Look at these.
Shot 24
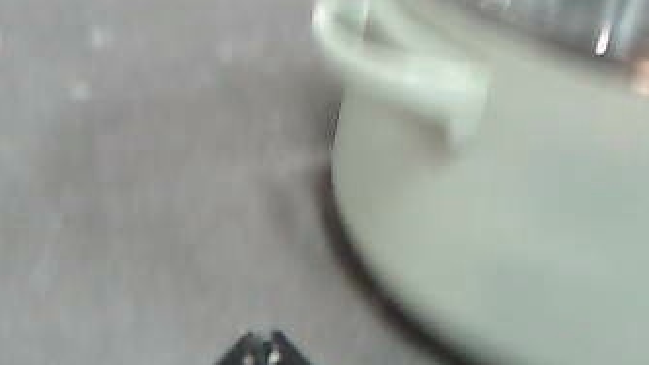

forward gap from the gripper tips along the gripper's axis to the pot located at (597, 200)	130 millimetres
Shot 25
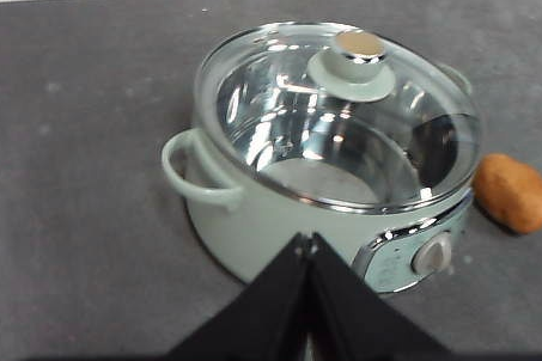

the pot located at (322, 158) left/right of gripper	Right
